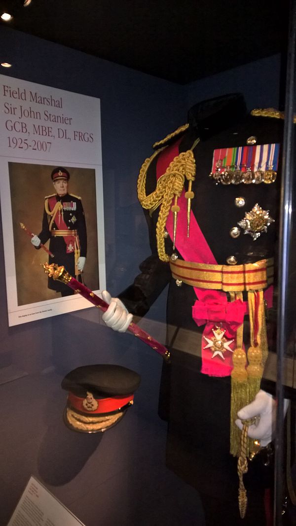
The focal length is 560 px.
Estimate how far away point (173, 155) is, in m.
1.520
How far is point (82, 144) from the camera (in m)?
1.483
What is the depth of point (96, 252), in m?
1.550
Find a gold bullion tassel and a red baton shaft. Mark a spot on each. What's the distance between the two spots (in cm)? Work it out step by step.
Gold bullion tassel: at (238, 384), depth ≈ 144.7 cm
Red baton shaft: at (101, 305), depth ≈ 149.7 cm
Gap in the image plane ≈ 41.2 cm
Depth gap = 149.7 - 144.7 = 5.0 cm
Total distance = sqrt(gap in the image plane^2 + depth gap^2) = sqrt(41.2^2 + 5.0^2) = 41.5 cm
